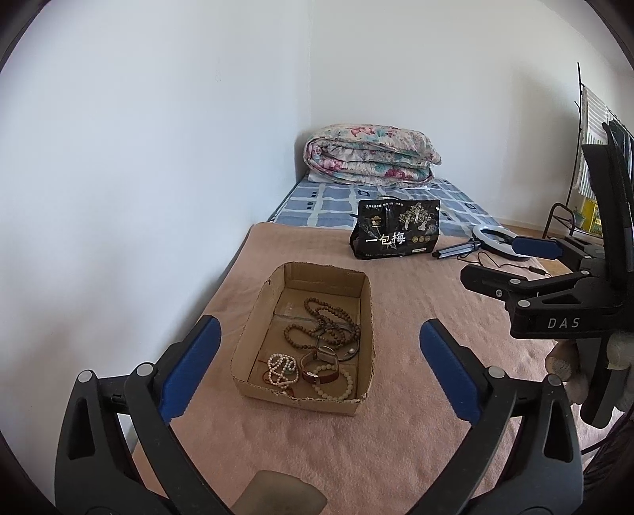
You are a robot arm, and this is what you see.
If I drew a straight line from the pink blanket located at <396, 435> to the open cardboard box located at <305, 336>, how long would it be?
around 21.7 cm
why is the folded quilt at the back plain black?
it isn't plain black, it's a light quilt with a colorful floral pattern.
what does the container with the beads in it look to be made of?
it looks like it's made of brown cardboard.
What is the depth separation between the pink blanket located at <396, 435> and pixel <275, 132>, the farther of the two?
around 61.1 cm
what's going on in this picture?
a gripper with blue pads is held over a bed with a pinkish blanket, where an open box of beaded jewelry sits in front of a black bag and a folded floral quilt, with another gripper held at the right.
